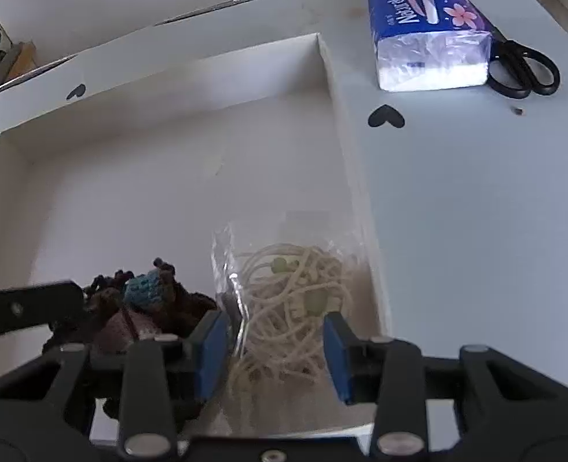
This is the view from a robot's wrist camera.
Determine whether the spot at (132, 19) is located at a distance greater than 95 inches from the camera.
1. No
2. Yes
1
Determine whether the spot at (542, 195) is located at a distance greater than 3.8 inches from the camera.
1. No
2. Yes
2
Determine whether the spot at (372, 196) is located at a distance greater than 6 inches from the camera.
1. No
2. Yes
2
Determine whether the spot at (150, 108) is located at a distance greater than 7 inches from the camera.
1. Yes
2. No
1
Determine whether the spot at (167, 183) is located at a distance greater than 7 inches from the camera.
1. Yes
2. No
1
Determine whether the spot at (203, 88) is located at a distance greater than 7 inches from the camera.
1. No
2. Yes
2
